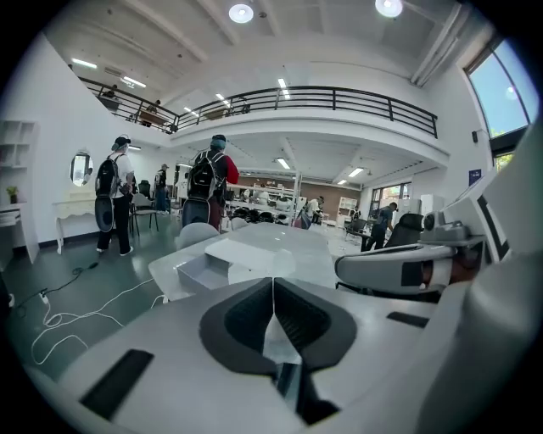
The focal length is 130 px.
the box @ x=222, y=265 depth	40.8 cm
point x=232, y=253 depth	44.5 cm
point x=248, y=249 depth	48.7 cm
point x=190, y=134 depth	319.9 cm
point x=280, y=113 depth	226.6 cm
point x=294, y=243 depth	85.5 cm
